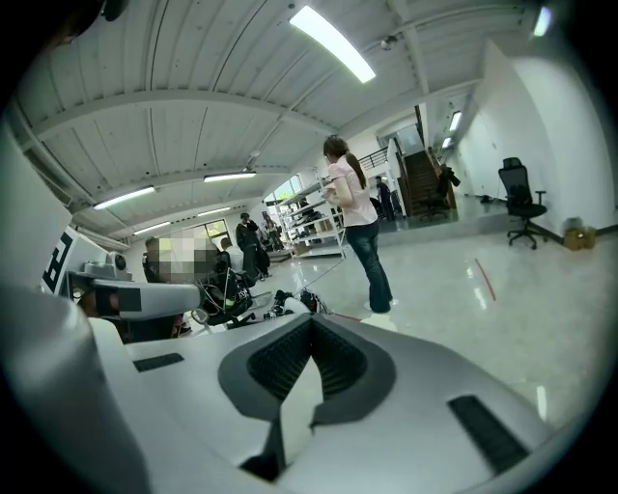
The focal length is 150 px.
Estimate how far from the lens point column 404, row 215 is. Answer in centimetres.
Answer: About 408.4 cm.
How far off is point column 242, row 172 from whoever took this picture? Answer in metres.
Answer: Point column 242, row 172 sits about 2.773 m away.
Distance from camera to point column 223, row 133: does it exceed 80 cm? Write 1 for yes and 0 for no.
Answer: 1
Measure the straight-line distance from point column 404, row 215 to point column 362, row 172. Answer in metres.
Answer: Somewhere around 4.042 m.
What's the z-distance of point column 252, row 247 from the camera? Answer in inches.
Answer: About 87.1 in.
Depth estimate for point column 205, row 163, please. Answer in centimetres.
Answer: Maybe 232.0 cm.
